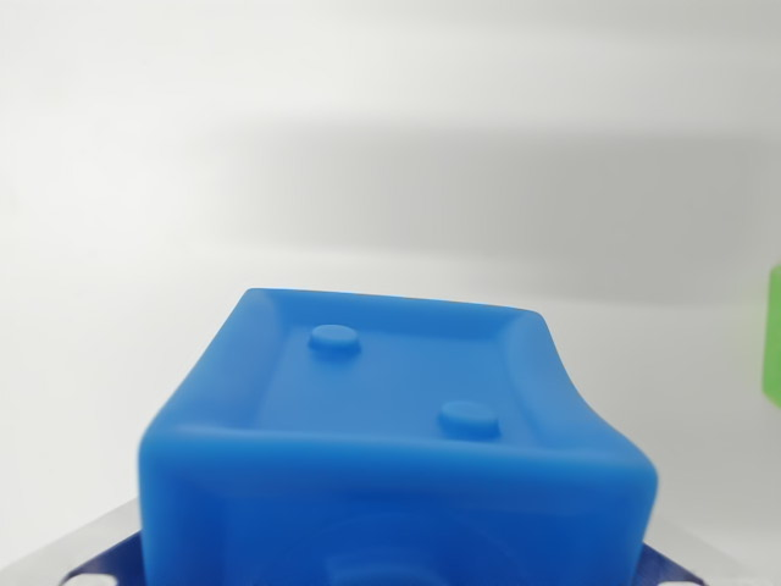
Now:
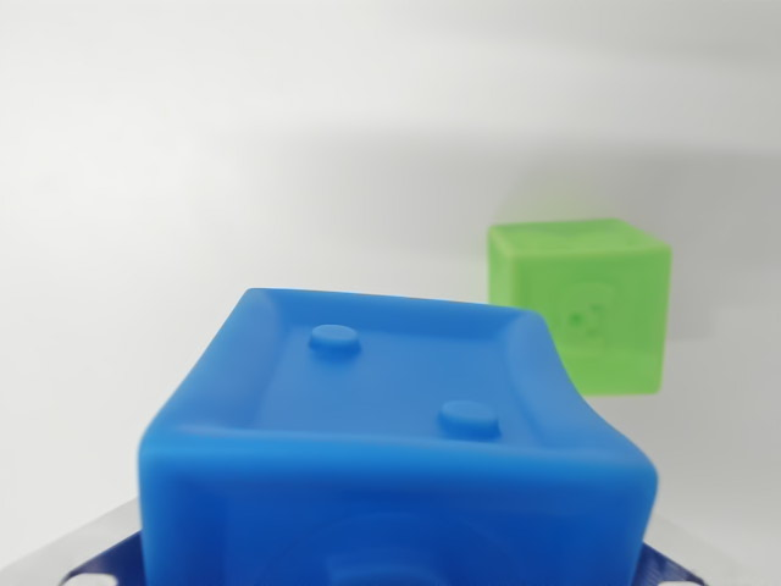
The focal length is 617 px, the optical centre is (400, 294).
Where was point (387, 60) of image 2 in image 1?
[677, 98]
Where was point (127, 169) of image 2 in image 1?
[392, 225]
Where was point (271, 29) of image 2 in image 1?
[556, 73]
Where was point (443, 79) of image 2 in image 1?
[736, 116]
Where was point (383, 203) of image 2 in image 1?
[661, 247]
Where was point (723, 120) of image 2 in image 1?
out of view
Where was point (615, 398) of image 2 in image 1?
out of view
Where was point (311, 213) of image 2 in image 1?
[582, 261]
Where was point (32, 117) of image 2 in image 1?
[297, 176]
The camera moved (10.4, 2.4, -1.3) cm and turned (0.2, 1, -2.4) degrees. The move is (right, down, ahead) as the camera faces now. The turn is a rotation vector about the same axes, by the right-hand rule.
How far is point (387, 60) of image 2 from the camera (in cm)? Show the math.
Same point in image 1: (677, 98)
Lens distortion: small
Without the rotation = (677, 98) rotated by (-0.2, -1, 2.4) degrees = (672, 113)
Parallax in x = 672 - 387 = 285 px
Pixels from centre = 672 - 400 = 272 px
Depth = (focal length × move right - pixels from centre × move ahead) / parallax = (617 × 10.4 - 272 × (-1.3)) / 285 = (6416.8 - (-353.6)) / 285 = 6770.4 / 285 = 23.8 cm
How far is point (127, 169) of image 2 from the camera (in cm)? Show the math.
Same point in image 1: (392, 225)
Lens distortion: small
Without the rotation = (392, 225) rotated by (-0.2, -1, 2.4) degrees = (384, 227)
Parallax in x = 384 - 127 = 257 px
Pixels from centre = 384 - 400 = -16 px
Depth = (focal length × move right - pixels from centre × move ahead) / parallax = (617 × 10.4 - (-16) × (-1.3)) / 257 = (6416.8 - 20.8) / 257 = 6396 / 257 = 24.9 cm
